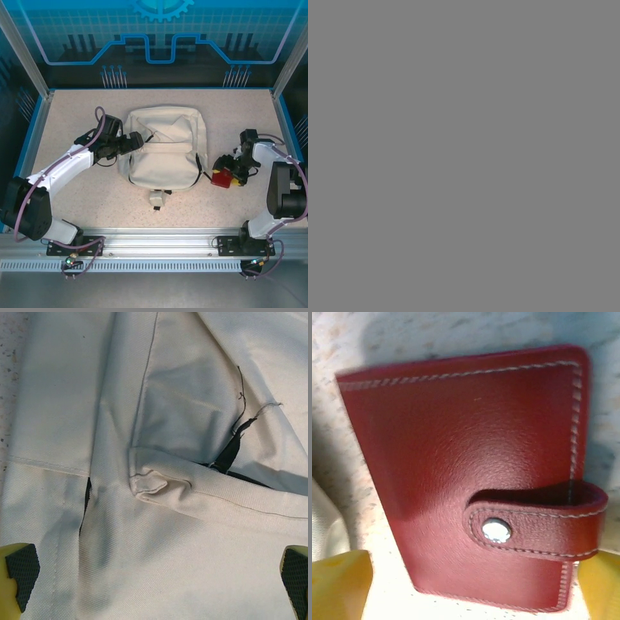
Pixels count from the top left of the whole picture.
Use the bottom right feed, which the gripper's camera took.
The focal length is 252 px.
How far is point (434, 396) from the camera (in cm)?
6.9
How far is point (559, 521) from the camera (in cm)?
7.0
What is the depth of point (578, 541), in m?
0.072
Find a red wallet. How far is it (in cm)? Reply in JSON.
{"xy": [470, 459], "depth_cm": 7.5}
